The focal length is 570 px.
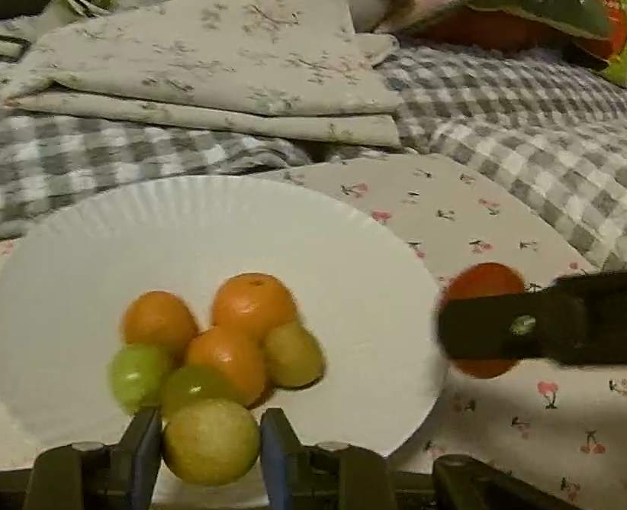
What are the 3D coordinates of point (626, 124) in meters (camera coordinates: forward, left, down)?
(0.495, -0.317, -0.130)

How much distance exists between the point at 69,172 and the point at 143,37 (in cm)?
22.4

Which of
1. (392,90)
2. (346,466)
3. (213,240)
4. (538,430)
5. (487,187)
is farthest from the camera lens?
(392,90)

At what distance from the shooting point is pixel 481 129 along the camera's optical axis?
0.438 metres

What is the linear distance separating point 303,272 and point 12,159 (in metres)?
0.202

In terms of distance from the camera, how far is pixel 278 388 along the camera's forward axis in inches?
9.78

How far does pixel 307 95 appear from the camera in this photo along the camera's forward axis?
0.436m

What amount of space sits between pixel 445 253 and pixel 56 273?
22.4 centimetres

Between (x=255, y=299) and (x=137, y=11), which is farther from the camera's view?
(x=137, y=11)

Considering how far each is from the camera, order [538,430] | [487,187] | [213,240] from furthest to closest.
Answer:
[487,187]
[213,240]
[538,430]

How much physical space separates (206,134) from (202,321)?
16.0 cm

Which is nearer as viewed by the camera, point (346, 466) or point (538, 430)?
point (346, 466)

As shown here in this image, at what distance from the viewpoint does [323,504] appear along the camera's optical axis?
0.097 metres

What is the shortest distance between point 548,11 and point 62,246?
0.621 m

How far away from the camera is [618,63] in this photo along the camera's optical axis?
68.1 cm

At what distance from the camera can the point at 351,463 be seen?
98 millimetres

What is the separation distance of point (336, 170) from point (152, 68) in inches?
6.29

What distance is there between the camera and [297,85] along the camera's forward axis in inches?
17.78

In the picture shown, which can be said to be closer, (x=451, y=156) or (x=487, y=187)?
(x=487, y=187)

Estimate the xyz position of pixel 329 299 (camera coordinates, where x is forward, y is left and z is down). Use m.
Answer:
(0.290, -0.009, 0.023)

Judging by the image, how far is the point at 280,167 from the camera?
0.386m

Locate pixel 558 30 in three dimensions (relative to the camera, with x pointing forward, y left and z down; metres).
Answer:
(0.688, -0.347, -0.305)

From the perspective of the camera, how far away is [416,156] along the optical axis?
427 millimetres
